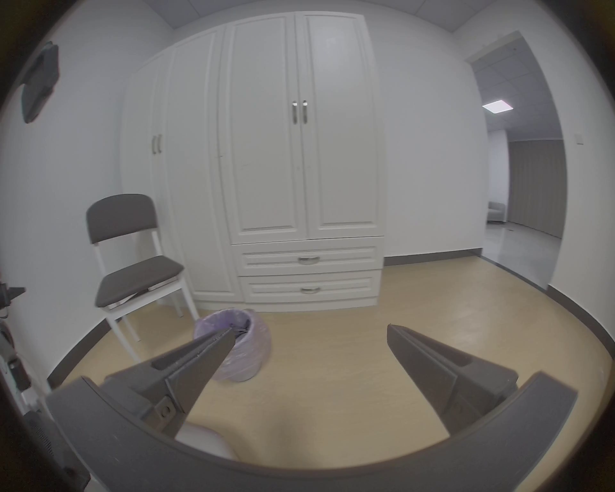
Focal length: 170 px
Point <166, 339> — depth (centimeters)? 69
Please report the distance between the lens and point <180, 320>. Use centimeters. 86
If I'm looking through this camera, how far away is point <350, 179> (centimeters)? 72
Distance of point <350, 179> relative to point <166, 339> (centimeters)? 131
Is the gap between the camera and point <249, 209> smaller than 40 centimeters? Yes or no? no
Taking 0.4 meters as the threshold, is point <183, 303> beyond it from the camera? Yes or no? yes
